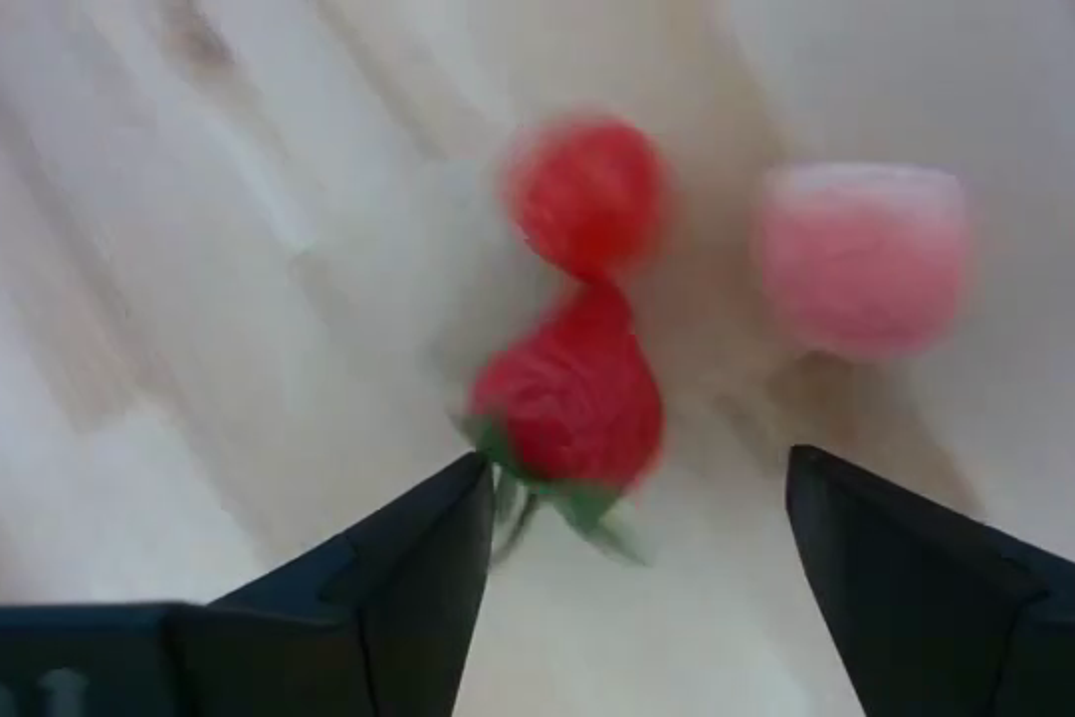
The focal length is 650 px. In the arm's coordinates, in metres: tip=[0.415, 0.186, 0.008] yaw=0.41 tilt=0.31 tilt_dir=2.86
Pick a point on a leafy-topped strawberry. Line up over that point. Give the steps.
Leafy-topped strawberry: pixel (564, 399)
Spot straight below the gripper: (637, 477)
Offset right in the picture ~ -0.010 m
Offset up in the picture ~ 0.015 m
Picture right, in the arm's axes = (cos(yaw), sin(yaw)) = (cos(0.41), sin(0.41)) = (0.917, 0.399)
Picture up, in the arm's axes = (-sin(yaw), cos(yaw)) = (-0.399, 0.917)
Move = offset right * picture right + offset up * picture up = -0.010 * (0.917, 0.399) + 0.015 * (-0.399, 0.917) = (-0.015, 0.010) m
Goal = tip + move = (0.415, 0.186) + (-0.015, 0.010) = (0.400, 0.196) m
Distance to move = sqrt((-0.015)**2 + 0.010**2) = 0.018 m
Lined up to begin with (within 0.02 m)? 0.018 < 0.02, so yes
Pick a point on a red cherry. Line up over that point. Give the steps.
Red cherry: pixel (586, 168)
Spot straight below the gripper: (637, 477)
Offset right in the picture ~ -0.007 m
Offset up in the picture ~ 0.050 m
Picture right, in the arm's axes = (cos(yaw), sin(yaw)) = (cos(0.41), sin(0.41)) = (0.917, 0.399)
Picture up, in the arm's axes = (-sin(yaw), cos(yaw)) = (-0.399, 0.917)
Move = offset right * picture right + offset up * picture up = -0.007 * (0.917, 0.399) + 0.050 * (-0.399, 0.917) = (-0.026, 0.043) m
Goal = tip + move = (0.415, 0.186) + (-0.026, 0.043) = (0.389, 0.229) m
Distance to move = sqrt((-0.026)**2 + 0.043**2) = 0.050 m
Lined up to begin with (within 0.02 m)? 0.050 >= 0.02, so no
